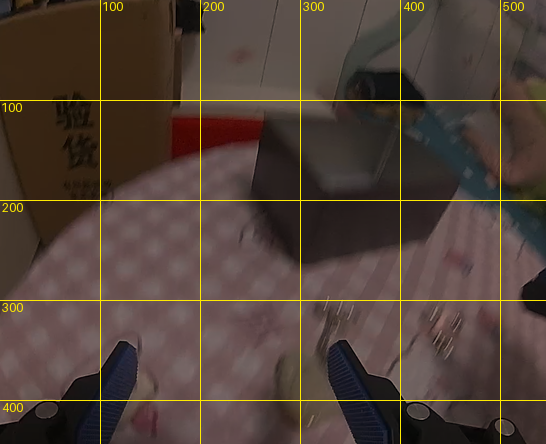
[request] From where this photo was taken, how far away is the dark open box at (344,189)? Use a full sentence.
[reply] The distance between the lens and the dark open box at (344,189) is 0.182m.
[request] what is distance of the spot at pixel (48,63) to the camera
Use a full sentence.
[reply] Relative to the camera, the spot at pixel (48,63) sits at a depth of 0.559m.
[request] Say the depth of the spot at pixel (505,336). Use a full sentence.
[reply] Relative to the camera, the spot at pixel (505,336) sits at a depth of 0.213m.
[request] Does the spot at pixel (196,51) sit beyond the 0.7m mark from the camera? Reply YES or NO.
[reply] YES
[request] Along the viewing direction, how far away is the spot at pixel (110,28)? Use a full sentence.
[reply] The range from the camera to the spot at pixel (110,28) is 0.552m.
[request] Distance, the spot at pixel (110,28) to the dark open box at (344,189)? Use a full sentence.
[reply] The vector from the spot at pixel (110,28) to the dark open box at (344,189) has a length of 0.670m.
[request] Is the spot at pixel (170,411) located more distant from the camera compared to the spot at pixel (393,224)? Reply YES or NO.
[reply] NO
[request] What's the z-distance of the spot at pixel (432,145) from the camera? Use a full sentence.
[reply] The camera is separated from the spot at pixel (432,145) by 1.273m.
